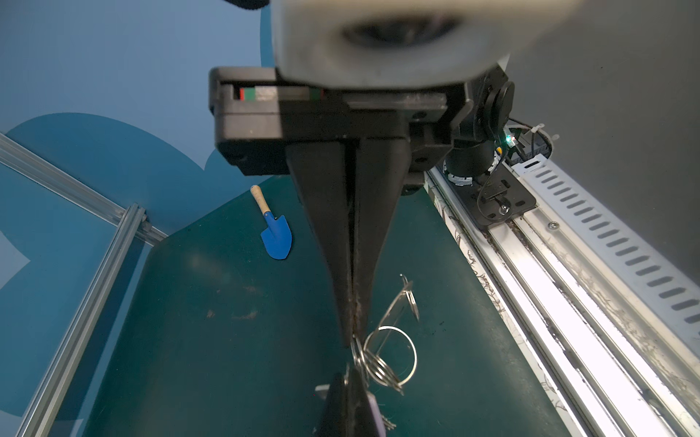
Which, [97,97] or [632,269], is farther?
[97,97]

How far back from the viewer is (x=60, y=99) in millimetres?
444

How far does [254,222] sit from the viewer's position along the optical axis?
0.536 metres

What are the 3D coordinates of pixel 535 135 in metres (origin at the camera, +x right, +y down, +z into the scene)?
(0.269, -0.143, 0.345)

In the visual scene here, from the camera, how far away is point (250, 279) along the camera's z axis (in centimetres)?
45.2

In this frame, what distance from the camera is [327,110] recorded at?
8.7 cm

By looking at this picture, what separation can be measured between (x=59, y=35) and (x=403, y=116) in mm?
620

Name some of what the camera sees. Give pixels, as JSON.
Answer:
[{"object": "keyring", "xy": [380, 370]}]

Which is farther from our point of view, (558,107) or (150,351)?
(150,351)

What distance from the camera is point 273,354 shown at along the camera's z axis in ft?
1.165

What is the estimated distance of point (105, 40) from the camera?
16.01 inches

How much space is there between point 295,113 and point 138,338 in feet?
2.074

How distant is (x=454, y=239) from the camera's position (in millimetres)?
325

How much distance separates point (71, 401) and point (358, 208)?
0.653m

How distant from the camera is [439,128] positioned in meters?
0.096

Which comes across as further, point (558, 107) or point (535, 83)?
point (535, 83)

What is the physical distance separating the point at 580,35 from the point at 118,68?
78.8 centimetres

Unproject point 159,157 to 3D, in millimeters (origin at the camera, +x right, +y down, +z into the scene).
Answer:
(-414, -182, 549)
